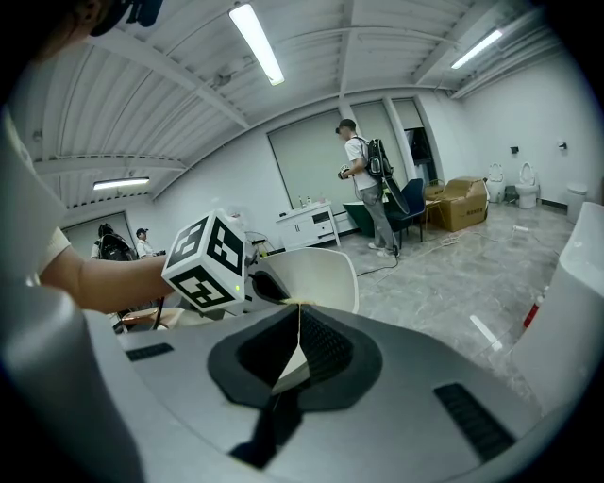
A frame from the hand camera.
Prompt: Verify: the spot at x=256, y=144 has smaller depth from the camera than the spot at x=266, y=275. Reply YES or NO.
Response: NO

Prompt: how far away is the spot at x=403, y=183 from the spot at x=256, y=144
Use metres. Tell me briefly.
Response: Looks like 3.22 m.

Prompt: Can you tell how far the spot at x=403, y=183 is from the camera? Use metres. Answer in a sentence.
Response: That's 2.52 m.

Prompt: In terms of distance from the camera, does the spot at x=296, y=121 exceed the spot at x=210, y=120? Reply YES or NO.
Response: YES

